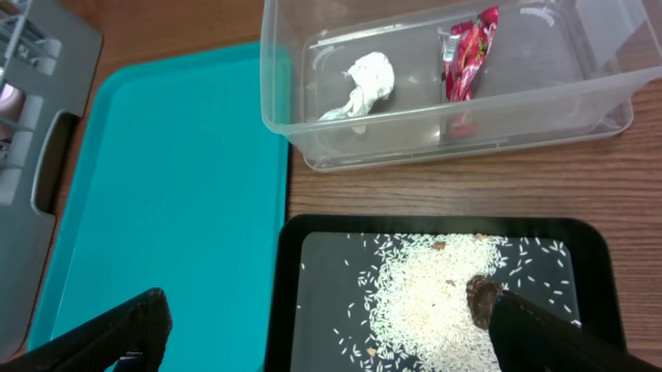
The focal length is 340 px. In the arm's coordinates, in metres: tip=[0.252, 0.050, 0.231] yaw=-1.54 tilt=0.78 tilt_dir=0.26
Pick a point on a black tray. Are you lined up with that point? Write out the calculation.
Black tray: at (590, 290)
Spot straight below the gripper: (385, 301)
Error right in the image ≈ 0.166 m
Error up in the image ≈ 0.009 m
Image right, in the arm's axes = (cos(yaw), sin(yaw)) = (cos(-1.54), sin(-1.54)) = (0.031, -1.000)
Image up, in the arm's axes = (-sin(yaw), cos(yaw)) = (1.000, 0.031)
Move = error right × image right + error up × image up = 0.166 × (0.031, -1.000) + 0.009 × (1.000, 0.031) = (0.014, -0.166) m
Goal = tip + move = (0.252, 0.050) + (0.014, -0.166) = (0.266, -0.116) m
Distance to move = √(0.014² + (-0.166)²) = 0.167 m
Lined up (within 0.02 m)? 0.167 ≥ 0.02, so no
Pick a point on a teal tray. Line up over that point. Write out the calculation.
Teal tray: at (173, 218)
Spot straight below the gripper: (385, 301)
Error right in the image ≈ -0.249 m
Error up in the image ≈ 0.092 m
Image right, in the arm's axes = (cos(yaw), sin(yaw)) = (cos(-1.54), sin(-1.54)) = (0.031, -1.000)
Image up, in the arm's axes = (-sin(yaw), cos(yaw)) = (1.000, 0.031)
Move = error right × image right + error up × image up = -0.249 × (0.031, -1.000) + 0.092 × (1.000, 0.031) = (0.084, 0.252) m
Goal = tip + move = (0.252, 0.050) + (0.084, 0.252) = (0.336, 0.302) m
Distance to move = √(0.084² + 0.252²) = 0.266 m
Lined up already (within 0.02 m)? 0.266 ≥ 0.02, so no
